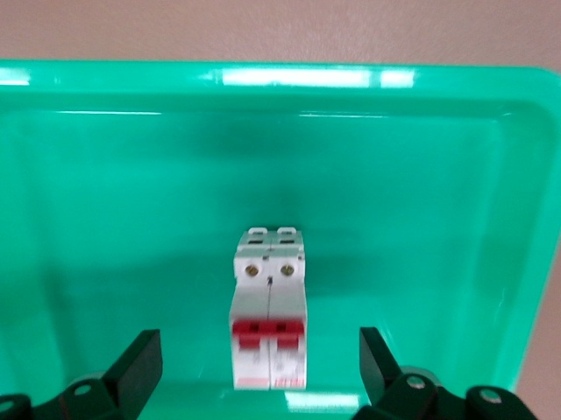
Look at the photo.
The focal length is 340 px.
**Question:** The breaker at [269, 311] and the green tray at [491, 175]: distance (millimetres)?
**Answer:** The distance is about 149 millimetres.

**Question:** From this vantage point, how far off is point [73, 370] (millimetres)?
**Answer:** It's roughly 247 millimetres from the lens.

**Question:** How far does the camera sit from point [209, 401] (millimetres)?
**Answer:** It's 252 millimetres away.

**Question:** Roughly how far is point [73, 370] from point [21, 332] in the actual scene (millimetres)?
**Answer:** It's about 51 millimetres.

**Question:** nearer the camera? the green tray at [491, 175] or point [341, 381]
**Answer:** the green tray at [491, 175]

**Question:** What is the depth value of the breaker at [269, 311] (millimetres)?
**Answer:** About 156 millimetres from the camera.

